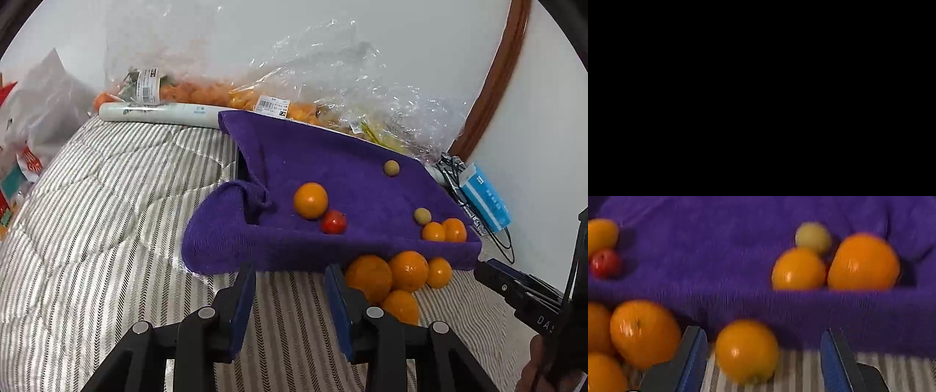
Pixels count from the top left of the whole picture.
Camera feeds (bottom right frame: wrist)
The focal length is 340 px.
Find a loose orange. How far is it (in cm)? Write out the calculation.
Pixel: (747, 352)
Opposite edges: (715, 352), (781, 352)
Size in the image = 781 - 715 = 66 px
True size: about 3.5 cm
Depth = focal length * true size / size in the image = 340 * 3.5 / 66 = 18.0 cm
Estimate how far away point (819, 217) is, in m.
0.266
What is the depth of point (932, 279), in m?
0.182
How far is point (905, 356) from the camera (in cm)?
17.9
